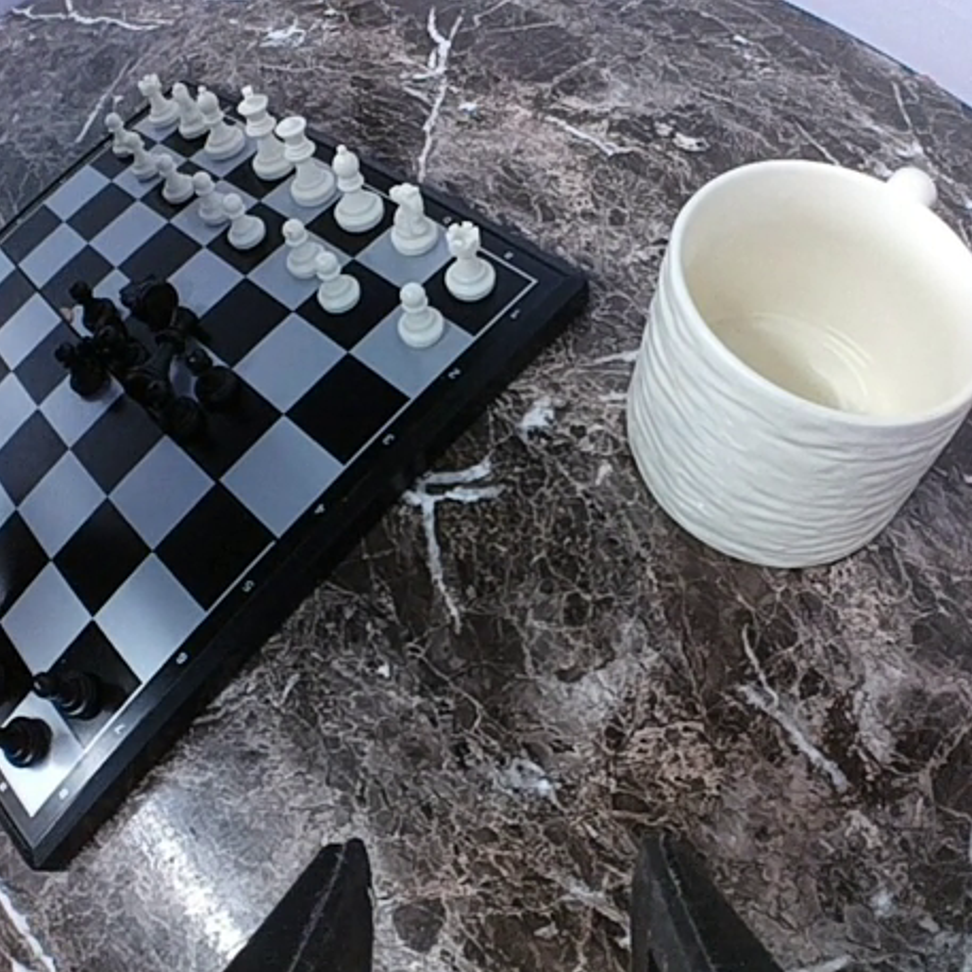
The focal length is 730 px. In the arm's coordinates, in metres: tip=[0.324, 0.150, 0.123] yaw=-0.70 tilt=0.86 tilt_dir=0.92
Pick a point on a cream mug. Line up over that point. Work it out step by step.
Cream mug: pixel (819, 356)
Where the gripper would land: (525, 843)
Error right in the image ~ 0.101 m
Error up in the image ~ 0.147 m
Image right, in the arm's axes = (cos(yaw), sin(yaw)) = (cos(-0.70), sin(-0.70)) = (0.765, -0.644)
Image up, in the arm's axes = (-sin(yaw), cos(yaw)) = (0.644, 0.765)
Move = error right * image right + error up * image up = 0.101 * (0.765, -0.644) + 0.147 * (0.644, 0.765) = (0.172, 0.047) m
Target = tip + move = (0.324, 0.150) + (0.172, 0.047) = (0.496, 0.197) m
Length of the move = sqrt(0.172**2 + 0.047**2) = 0.178 m
Lined up before moving (within 0.02 m)? 0.178 >= 0.02, so no
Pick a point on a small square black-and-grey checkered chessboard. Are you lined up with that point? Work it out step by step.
Small square black-and-grey checkered chessboard: pixel (132, 558)
Where the gripper would land: (525, 843)
Error right in the image ~ -0.130 m
Error up in the image ~ 0.085 m
Image right, in the arm's axes = (cos(yaw), sin(yaw)) = (cos(-0.70), sin(-0.70)) = (0.765, -0.644)
Image up, in the arm's axes = (-sin(yaw), cos(yaw)) = (0.644, 0.765)
Move = error right * image right + error up * image up = -0.130 * (0.765, -0.644) + 0.085 * (0.644, 0.765) = (-0.045, 0.149) m
Target = tip + move = (0.324, 0.150) + (-0.045, 0.149) = (0.279, 0.299) m
Length of the move = sqrt((-0.045)**2 + 0.149**2) = 0.156 m
Lined up (within 0.02 m)? 0.156 >= 0.02, so no
